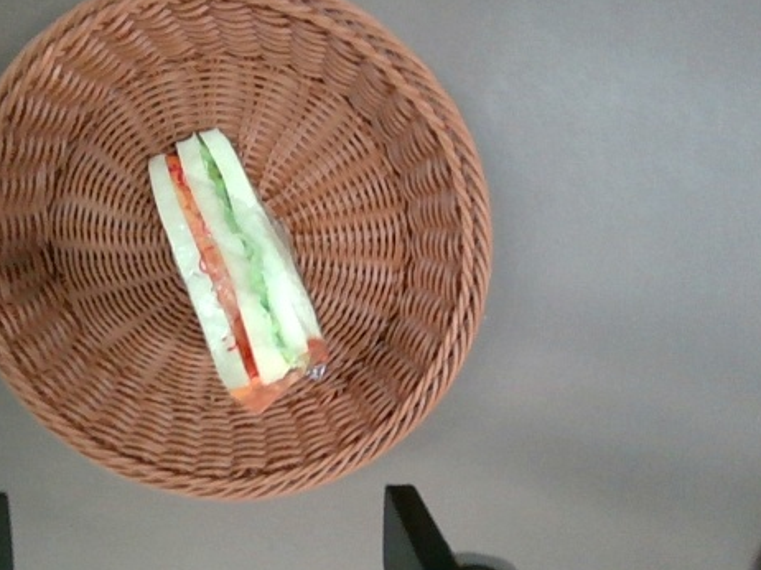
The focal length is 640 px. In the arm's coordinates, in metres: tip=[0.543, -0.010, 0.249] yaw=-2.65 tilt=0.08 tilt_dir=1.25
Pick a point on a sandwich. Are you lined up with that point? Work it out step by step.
Sandwich: pixel (262, 335)
Going straight down, the gripper lands at: (274, 338)
Error right in the image: about -0.006 m
Error up in the image: about 0.001 m
Image right, in the arm's axes = (cos(yaw), sin(yaw)) = (cos(-2.65), sin(-2.65)) = (-0.882, -0.472)
Image up, in the arm's axes = (-sin(yaw), cos(yaw)) = (0.472, -0.882)
Move = error right * image right + error up * image up = -0.006 * (-0.882, -0.472) + 0.001 * (0.472, -0.882) = (0.006, 0.002) m
New position = tip + move = (0.543, -0.010) + (0.006, 0.002) = (0.549, -0.008) m
Length of the move = sqrt(0.006^2 + 0.002^2) = 0.006 m
Lined up (within 0.02 m)? 0.006 < 0.02, so yes
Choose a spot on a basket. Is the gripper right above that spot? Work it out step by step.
Basket: pixel (354, 145)
Going straight down, the gripper lands at: (274, 338)
Error right in the image: about 0.040 m
Error up in the image: about 0.083 m
Image right, in the arm's axes = (cos(yaw), sin(yaw)) = (cos(-2.65), sin(-2.65)) = (-0.882, -0.472)
Image up, in the arm's axes = (-sin(yaw), cos(yaw)) = (0.472, -0.882)
Move = error right * image right + error up * image up = 0.040 * (-0.882, -0.472) + 0.083 * (0.472, -0.882) = (0.004, -0.092) m
New position = tip + move = (0.543, -0.010) + (0.004, -0.092) = (0.547, -0.102) m
Length of the move = sqrt(0.004^2 + (-0.092)^2) = 0.092 m
Lined up (within 0.02 m)? 0.092 >= 0.02, so no
